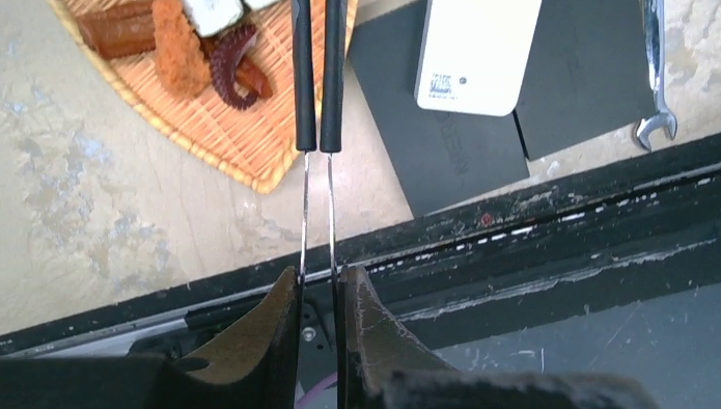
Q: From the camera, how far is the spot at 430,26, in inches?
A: around 11.4 inches
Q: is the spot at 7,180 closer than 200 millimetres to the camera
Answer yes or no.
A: no
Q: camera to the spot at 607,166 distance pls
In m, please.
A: around 0.390 metres
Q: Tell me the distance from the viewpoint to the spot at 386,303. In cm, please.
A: around 43.8 centimetres
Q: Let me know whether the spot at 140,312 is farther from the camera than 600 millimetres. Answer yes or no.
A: no
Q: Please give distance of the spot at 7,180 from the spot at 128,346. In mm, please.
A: around 199 millimetres
